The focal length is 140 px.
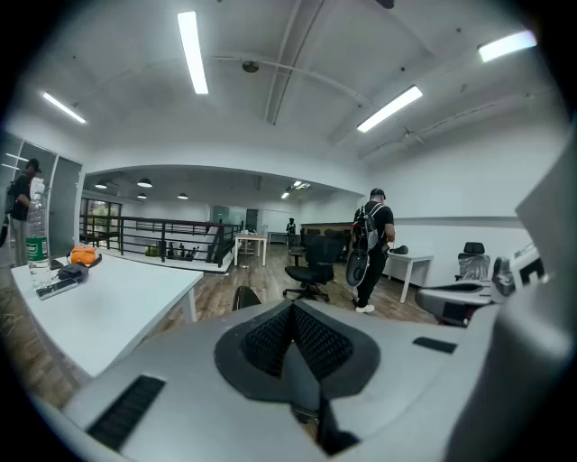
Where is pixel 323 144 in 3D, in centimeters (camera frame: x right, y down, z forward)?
(82.6, -221.7, 305.6)

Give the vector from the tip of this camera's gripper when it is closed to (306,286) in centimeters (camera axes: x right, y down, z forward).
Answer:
(22.5, 71.2, 173.4)

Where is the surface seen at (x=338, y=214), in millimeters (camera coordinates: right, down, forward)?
(1854, -699, 5078)

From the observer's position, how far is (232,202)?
16.709 ft

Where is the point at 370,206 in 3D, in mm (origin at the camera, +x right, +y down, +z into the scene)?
(978, -319, 1506)

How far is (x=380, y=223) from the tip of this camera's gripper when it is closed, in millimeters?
1633

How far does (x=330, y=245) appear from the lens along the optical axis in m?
1.955

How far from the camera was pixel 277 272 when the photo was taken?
307.8 cm

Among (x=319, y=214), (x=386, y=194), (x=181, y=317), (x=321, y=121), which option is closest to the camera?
(x=181, y=317)

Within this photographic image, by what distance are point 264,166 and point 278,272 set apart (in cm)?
239.8

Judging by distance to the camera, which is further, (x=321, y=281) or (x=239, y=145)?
(x=239, y=145)

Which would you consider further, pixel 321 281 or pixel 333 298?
pixel 333 298

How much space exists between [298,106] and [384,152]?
2405 millimetres

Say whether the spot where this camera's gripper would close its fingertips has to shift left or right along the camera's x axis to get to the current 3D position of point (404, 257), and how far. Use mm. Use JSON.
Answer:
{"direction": "right", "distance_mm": 1780}

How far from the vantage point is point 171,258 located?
2.675 m

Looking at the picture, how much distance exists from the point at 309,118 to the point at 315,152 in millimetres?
813

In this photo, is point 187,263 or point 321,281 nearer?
point 321,281

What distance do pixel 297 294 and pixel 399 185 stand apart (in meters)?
3.235

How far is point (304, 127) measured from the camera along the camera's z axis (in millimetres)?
2756

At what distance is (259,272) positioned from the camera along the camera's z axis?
9.785ft

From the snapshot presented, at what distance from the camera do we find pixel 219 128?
237.8 centimetres

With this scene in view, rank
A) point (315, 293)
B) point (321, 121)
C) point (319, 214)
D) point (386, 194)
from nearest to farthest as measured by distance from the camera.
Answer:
point (315, 293) → point (321, 121) → point (386, 194) → point (319, 214)

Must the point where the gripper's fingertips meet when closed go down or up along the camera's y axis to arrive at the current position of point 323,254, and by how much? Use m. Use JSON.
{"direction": "down", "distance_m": 0.269}

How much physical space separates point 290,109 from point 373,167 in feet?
8.788

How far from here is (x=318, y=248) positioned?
7.022 feet

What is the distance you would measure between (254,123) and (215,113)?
0.931 metres

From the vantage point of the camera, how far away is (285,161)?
2886 millimetres
